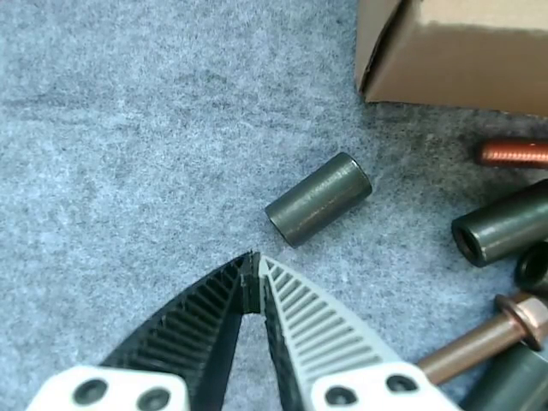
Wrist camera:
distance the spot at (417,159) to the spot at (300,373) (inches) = 3.5
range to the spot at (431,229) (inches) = 5.3
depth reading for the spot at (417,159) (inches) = 5.4
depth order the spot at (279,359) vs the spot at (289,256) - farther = spot at (289,256)
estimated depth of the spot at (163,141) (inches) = 5.6
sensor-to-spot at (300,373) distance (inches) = 3.1
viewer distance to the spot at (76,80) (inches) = 5.8
